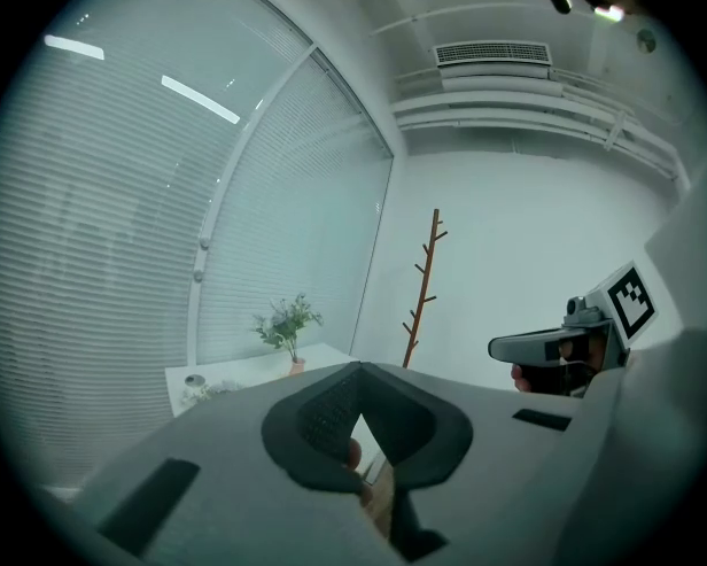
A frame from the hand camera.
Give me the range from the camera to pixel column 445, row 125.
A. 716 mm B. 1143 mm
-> B
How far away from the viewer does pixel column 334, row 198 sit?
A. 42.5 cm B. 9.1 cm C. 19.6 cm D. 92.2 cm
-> D
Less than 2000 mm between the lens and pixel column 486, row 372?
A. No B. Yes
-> B
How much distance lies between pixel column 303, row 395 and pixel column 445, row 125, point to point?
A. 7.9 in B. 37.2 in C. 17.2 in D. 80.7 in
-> D
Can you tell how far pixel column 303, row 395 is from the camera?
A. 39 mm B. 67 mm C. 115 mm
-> B
